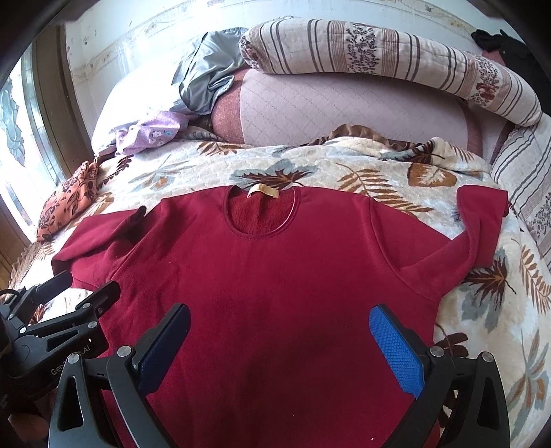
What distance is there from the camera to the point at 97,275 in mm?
200

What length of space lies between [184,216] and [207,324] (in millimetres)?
169

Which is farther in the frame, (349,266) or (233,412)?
(349,266)

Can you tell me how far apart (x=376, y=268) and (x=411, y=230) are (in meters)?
0.088

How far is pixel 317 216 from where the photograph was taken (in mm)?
268

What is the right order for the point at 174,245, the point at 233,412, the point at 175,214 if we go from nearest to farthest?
the point at 233,412, the point at 174,245, the point at 175,214

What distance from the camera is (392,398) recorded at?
0.401 ft

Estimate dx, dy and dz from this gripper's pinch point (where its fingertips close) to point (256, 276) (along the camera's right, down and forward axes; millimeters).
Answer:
(-22, -4, 91)

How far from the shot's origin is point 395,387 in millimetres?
129

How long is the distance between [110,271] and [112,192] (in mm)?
319

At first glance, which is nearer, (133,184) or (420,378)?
(420,378)

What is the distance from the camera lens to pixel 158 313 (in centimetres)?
19.1

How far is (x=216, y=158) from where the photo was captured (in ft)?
1.381

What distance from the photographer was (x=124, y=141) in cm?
43.2

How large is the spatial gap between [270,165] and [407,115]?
0.366 metres

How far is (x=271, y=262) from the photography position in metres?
0.230

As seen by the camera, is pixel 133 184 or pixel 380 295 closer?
pixel 380 295

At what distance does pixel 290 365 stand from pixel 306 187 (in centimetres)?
24.3

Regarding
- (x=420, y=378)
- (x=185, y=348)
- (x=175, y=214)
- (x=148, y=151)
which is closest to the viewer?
(x=420, y=378)

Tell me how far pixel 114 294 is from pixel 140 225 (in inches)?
6.44

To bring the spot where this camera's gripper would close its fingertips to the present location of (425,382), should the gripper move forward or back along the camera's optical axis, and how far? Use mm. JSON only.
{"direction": "back", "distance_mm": 80}

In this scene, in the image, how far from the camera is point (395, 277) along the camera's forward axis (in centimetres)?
19.8

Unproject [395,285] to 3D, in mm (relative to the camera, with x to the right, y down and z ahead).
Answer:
(122, 41, 192)

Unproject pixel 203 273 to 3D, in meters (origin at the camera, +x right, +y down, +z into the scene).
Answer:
(-0.081, 0.031, 0.225)

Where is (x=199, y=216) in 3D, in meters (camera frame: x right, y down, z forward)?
(-0.109, -0.041, 0.286)

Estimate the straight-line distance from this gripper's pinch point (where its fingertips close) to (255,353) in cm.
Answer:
6.9

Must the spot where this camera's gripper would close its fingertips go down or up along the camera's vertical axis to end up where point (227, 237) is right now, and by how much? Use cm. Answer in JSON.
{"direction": "up", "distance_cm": 4.6}
